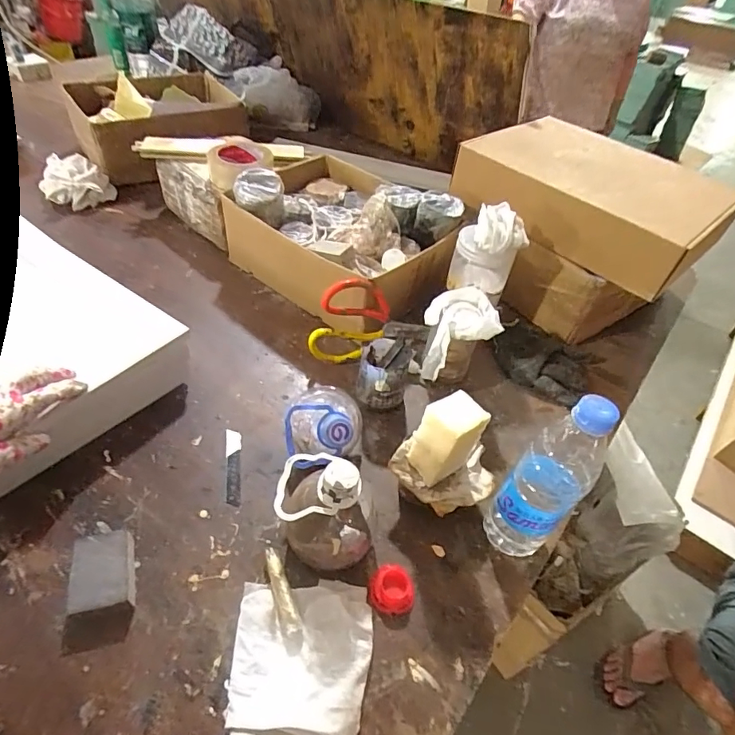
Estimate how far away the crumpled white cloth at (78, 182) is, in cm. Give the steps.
Endpoints: (38, 188), (116, 188)
Actual size ≈ 15.0 cm
Size in pixels = 116 - 38 = 78 px
Focal length ≈ 470 px
Depth = focal length * actual size / size in pixels = 470 * 15.0 / 78 = 90.4 cm
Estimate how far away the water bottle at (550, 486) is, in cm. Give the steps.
Endpoints: (615, 404), (492, 546)
Actual size ≈ 17.9 cm
Size in pixels = sqrt((615 - 492)^2 + (546 - 404)^2) = 188 px
Depth = focal length * actual size / size in pixels = 470 * 17.9 / 188 = 44.8 cm
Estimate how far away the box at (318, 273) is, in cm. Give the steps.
Endpoints: (221, 194), (407, 315)
Actual size ≈ 36.3 cm
Size in pixels = sqrt((407 - 221)^2 + (315 - 194)^2) = 222 px
Depth = focal length * actual size / size in pixels = 470 * 36.3 / 222 = 76.9 cm
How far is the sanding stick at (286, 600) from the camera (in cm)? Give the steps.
Endpoints: (266, 547), (297, 653)
Actual size ≈ 10.3 cm
Size in pixels = sqrt((297 - 266)^2 + (653 - 547)^2) = 110 px
Depth = focal length * actual size / size in pixels = 470 * 10.3 / 110 = 44.0 cm
